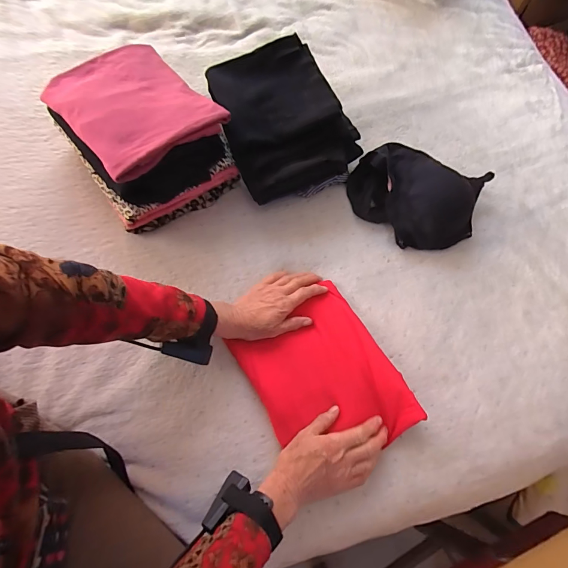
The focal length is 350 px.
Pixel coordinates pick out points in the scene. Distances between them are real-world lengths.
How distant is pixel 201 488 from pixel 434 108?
2.550 feet

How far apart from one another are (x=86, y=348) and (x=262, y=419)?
279 mm

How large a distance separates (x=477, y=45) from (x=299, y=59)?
455 millimetres

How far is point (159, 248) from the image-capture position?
1.878 feet

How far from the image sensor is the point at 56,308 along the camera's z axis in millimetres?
329

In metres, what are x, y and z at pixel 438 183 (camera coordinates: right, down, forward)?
(0.237, -0.154, 0.533)

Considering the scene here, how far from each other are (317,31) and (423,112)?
0.948 ft

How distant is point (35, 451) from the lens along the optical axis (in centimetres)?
38.1

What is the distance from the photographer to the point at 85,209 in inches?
23.09

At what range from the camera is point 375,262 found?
0.57 metres

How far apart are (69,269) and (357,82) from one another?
644 mm

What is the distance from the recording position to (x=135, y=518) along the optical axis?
44.4 cm

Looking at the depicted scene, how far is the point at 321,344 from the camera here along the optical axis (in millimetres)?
520

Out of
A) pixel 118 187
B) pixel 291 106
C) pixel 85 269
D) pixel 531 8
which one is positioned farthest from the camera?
pixel 531 8

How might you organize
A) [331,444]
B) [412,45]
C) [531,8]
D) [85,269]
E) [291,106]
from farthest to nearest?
[531,8]
[412,45]
[291,106]
[331,444]
[85,269]

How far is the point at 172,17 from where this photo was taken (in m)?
0.72

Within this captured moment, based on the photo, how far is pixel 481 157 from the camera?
0.66m

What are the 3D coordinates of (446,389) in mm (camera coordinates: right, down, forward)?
(238, 154, 510)

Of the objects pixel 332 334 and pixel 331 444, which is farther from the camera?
pixel 332 334

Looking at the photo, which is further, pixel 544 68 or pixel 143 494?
pixel 544 68

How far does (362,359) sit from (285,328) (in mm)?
122

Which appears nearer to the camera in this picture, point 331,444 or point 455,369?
point 331,444

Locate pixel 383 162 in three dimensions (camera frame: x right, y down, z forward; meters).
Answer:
(0.162, -0.197, 0.566)
